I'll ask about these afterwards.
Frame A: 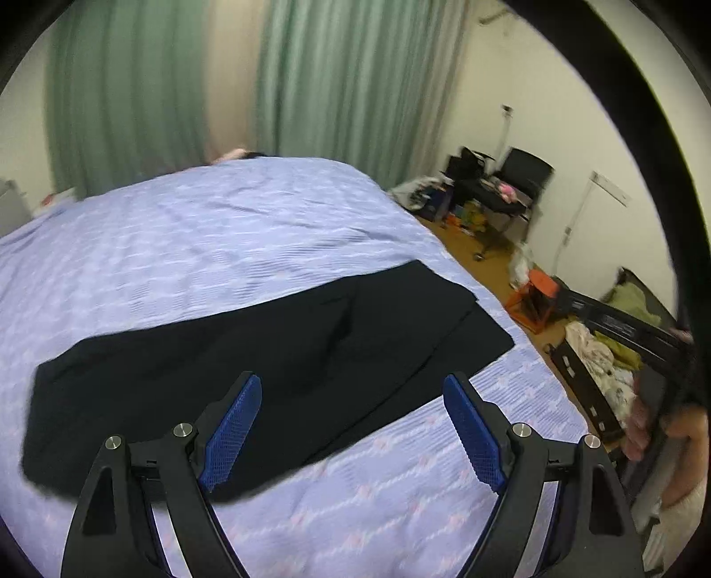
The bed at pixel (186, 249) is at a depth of 18 inches.
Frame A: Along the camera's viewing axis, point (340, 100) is 56 inches out.
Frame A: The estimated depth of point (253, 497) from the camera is 8 inches.
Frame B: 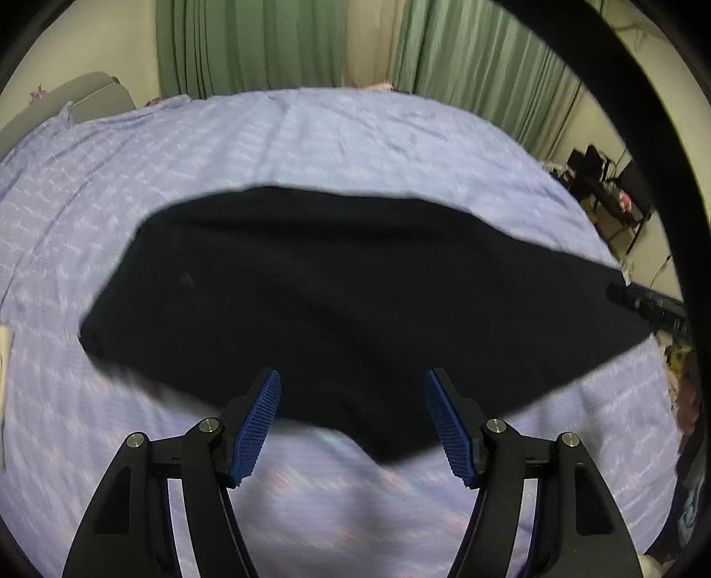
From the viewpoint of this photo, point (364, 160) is 14 inches away.
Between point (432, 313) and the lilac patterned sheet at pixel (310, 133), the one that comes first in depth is point (432, 313).
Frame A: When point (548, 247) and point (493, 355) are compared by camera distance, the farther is point (548, 247).
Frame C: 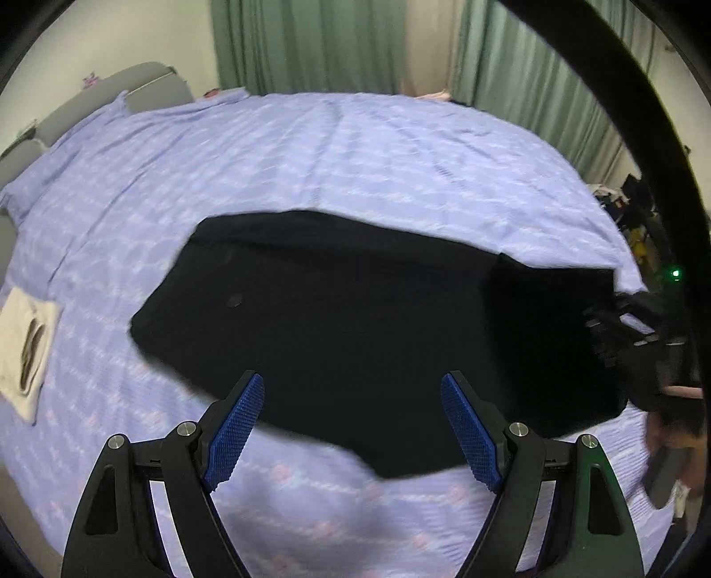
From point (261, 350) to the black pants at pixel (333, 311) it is 3 inches.
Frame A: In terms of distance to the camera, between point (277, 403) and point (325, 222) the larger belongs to point (325, 222).
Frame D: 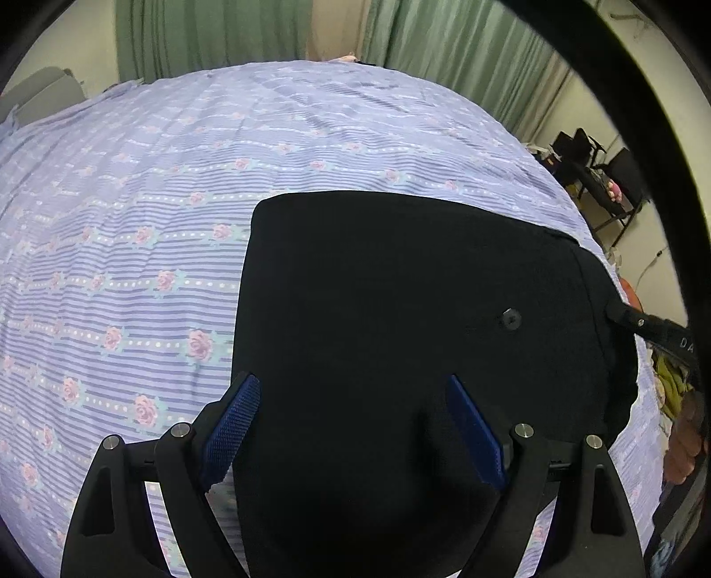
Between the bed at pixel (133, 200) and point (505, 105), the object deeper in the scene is point (505, 105).
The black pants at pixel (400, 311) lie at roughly 6 inches from the camera.
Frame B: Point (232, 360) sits 6 inches from the camera.
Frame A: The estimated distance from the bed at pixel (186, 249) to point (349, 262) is 13 inches.
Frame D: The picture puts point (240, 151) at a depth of 9 inches.
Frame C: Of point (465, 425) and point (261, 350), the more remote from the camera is point (261, 350).
